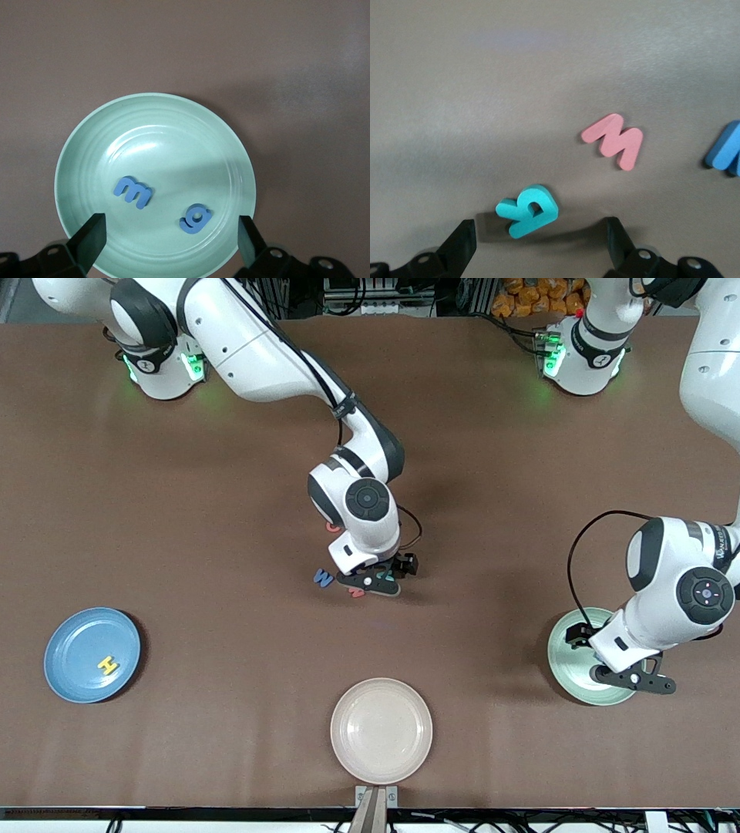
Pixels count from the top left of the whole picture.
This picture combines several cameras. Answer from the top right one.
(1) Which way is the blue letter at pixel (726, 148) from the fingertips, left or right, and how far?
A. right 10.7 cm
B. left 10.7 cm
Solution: A
